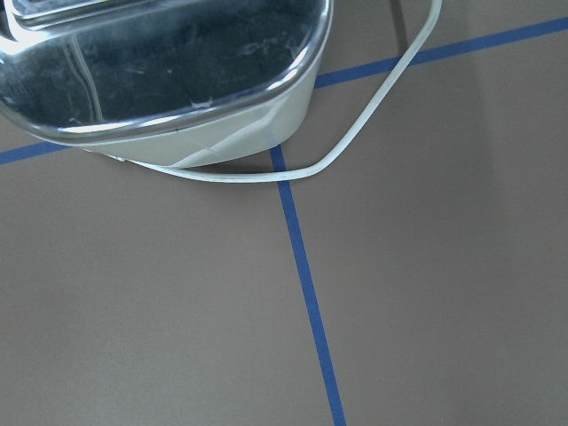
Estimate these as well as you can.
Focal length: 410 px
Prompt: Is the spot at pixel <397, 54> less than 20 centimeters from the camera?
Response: No

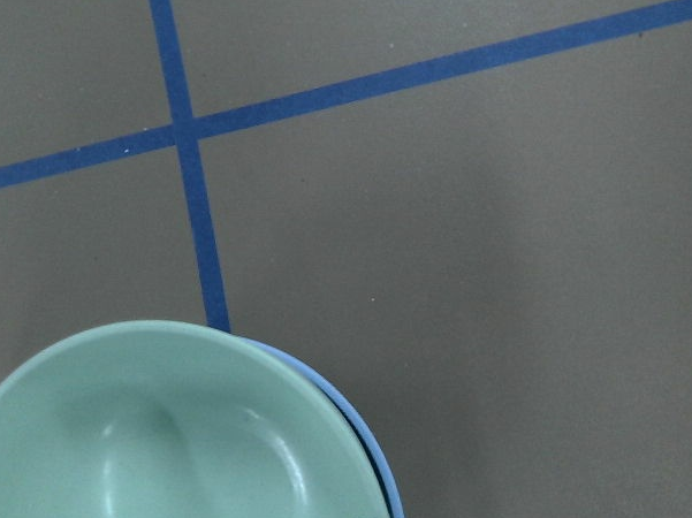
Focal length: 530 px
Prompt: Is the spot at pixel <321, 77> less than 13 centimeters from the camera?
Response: No

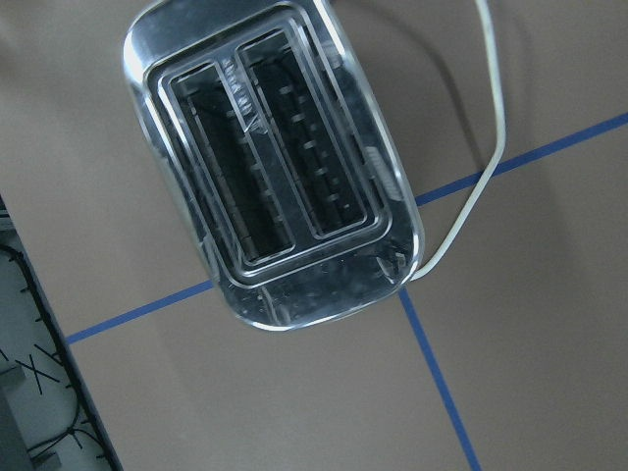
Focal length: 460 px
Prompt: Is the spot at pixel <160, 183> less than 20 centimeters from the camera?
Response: No

